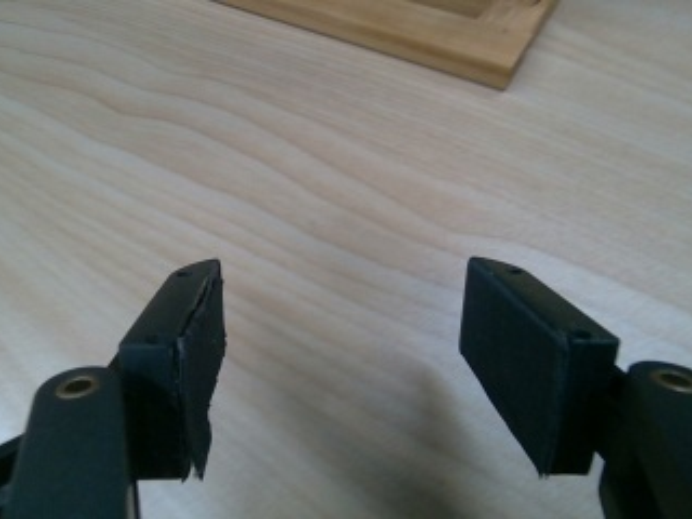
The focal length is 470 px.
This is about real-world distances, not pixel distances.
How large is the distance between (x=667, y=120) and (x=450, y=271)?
9.4 centimetres

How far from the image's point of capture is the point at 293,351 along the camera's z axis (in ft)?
0.418

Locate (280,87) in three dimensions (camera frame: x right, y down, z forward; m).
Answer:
(-0.026, -0.066, 0.179)

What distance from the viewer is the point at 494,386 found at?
8.9 cm

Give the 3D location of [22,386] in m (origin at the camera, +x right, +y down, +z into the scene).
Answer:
(-0.091, 0.036, 0.124)

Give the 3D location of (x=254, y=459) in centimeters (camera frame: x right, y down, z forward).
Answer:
(-2.3, 4.9, 11.4)

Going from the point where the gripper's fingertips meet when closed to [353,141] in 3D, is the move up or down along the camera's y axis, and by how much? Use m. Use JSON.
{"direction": "up", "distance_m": 0.047}

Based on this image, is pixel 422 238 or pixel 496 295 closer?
pixel 496 295

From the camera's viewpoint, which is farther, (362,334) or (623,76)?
(623,76)

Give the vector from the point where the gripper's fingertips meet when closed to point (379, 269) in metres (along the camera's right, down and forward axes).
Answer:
(0.011, -0.004, 0.026)

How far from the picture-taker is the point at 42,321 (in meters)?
0.133

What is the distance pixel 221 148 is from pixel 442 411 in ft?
0.371

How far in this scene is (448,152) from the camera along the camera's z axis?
16.0 cm

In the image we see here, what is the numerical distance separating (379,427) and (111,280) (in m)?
0.091

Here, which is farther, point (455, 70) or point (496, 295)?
point (455, 70)

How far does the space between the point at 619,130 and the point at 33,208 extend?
0.200 m

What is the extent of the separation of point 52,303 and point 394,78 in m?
0.142

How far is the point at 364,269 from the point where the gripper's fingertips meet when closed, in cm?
2.7

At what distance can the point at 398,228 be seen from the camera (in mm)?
146

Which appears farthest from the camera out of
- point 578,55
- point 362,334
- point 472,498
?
point 578,55

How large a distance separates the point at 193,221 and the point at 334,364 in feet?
0.217

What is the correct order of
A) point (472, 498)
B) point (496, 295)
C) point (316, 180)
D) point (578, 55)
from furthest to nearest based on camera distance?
1. point (578, 55)
2. point (316, 180)
3. point (472, 498)
4. point (496, 295)

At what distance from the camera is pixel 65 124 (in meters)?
0.174

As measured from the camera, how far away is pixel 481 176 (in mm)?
155

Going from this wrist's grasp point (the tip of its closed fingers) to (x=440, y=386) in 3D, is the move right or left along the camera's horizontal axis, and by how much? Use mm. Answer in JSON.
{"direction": "right", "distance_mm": 25}

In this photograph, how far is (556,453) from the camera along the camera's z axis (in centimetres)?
7.3

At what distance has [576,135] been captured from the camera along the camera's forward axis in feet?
0.530
